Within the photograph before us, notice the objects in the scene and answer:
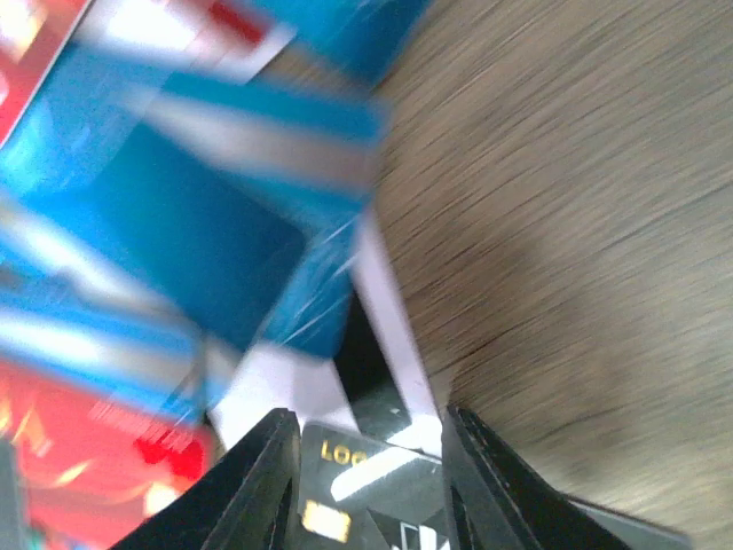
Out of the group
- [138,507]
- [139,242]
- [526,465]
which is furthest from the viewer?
[138,507]

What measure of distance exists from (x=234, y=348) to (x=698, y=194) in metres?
0.09

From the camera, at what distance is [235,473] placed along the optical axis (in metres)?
0.07

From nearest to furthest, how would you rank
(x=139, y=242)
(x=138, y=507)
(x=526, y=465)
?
(x=526, y=465)
(x=139, y=242)
(x=138, y=507)

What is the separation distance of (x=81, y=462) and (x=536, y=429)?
0.11 metres

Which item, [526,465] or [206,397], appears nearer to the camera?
[526,465]

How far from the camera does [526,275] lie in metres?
0.08

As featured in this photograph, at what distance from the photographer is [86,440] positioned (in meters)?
0.11

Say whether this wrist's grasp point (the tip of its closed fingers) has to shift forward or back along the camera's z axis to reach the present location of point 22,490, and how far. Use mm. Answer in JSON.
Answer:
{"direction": "forward", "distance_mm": 25}

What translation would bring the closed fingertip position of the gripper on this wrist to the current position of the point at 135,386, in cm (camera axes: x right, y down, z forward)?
(-5.4, -0.9, 0.7)

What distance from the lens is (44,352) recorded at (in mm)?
104

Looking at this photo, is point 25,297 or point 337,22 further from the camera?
point 25,297

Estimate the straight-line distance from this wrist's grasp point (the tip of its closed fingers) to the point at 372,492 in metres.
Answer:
0.01

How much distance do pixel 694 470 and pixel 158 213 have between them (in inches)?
4.44

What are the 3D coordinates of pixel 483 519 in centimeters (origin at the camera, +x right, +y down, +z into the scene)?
(1.9, 3.9, 7.0)

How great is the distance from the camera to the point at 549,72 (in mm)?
68

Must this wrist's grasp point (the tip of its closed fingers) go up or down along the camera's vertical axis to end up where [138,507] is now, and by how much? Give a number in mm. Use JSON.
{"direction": "down", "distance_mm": 25}

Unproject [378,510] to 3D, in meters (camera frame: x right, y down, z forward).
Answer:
(0.003, 0.053, 0.099)

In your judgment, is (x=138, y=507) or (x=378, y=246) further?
(x=138, y=507)

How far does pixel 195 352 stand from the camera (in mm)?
96

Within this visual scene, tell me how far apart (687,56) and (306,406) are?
3.51 inches

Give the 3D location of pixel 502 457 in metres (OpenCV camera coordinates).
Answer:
(0.022, 0.029, 0.071)

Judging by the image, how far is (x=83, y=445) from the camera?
0.363 ft

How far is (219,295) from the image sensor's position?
0.09 metres

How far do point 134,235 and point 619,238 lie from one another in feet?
0.30

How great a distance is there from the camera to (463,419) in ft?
0.28
